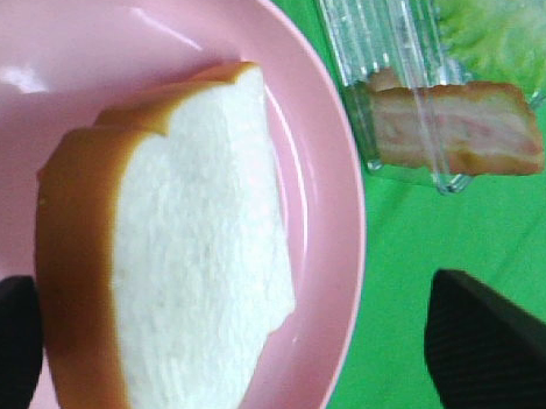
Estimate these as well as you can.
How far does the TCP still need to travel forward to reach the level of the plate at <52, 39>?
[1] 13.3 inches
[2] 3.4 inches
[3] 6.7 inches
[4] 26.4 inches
2
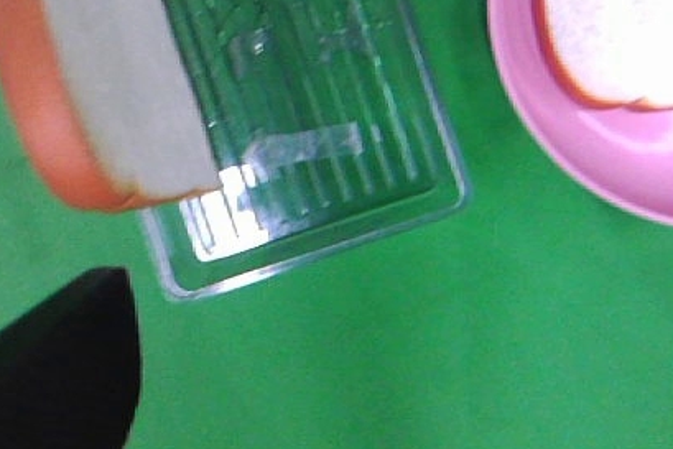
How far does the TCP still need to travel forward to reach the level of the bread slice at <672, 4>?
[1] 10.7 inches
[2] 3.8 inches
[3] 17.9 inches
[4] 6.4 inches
1
